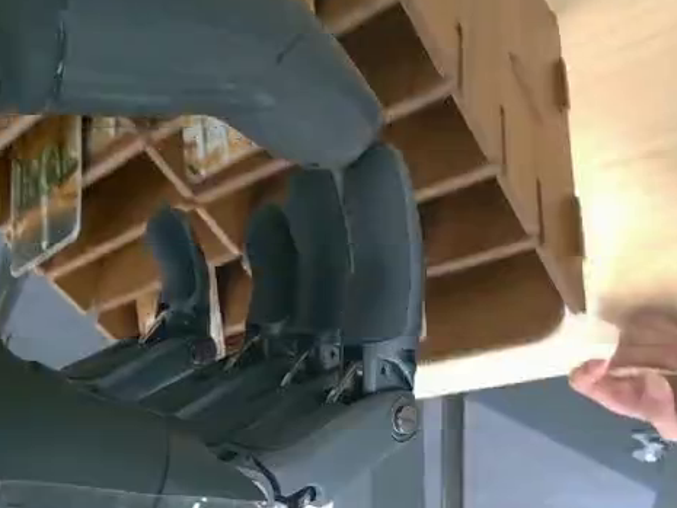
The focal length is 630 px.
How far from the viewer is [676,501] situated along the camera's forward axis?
3.03 metres

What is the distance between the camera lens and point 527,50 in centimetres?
21.4

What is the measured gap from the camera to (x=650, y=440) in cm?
325.6

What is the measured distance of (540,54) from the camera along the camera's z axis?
0.741ft

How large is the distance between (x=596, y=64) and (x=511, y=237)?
127 millimetres

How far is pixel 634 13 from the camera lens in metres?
0.24

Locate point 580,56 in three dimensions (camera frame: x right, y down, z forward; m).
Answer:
(0.102, -0.083, 0.265)

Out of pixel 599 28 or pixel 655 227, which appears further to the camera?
pixel 655 227

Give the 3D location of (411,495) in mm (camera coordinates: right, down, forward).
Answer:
(168, 557, 1409)

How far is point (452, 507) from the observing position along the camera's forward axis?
185.6 centimetres

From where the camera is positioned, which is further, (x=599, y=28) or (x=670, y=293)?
(x=670, y=293)

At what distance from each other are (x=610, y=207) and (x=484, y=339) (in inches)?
7.63

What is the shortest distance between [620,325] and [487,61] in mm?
380

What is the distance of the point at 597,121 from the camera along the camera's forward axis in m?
0.30

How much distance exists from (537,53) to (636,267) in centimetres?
24.7

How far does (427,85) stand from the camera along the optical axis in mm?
165

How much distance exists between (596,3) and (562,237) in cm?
10.8

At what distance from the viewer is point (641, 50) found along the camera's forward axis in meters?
0.26

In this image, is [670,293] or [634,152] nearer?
[634,152]

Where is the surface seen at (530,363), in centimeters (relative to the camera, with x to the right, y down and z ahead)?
(17.8, 10.1, 56.9)

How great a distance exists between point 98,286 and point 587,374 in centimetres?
33.2
